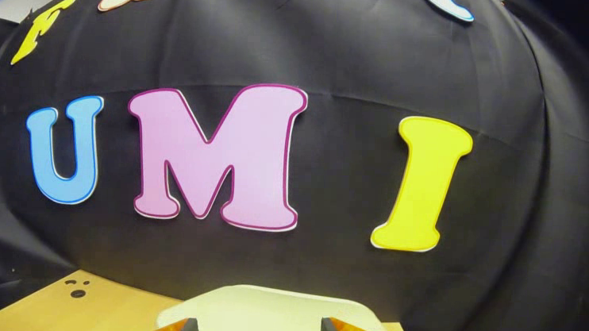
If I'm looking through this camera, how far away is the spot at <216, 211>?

The scene depth at the spot at <216, 211> is 46.4 centimeters.

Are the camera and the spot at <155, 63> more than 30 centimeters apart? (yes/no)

yes

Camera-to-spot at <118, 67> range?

Seen from the camera, the spot at <118, 67> lies at a depth of 42.2 centimeters.

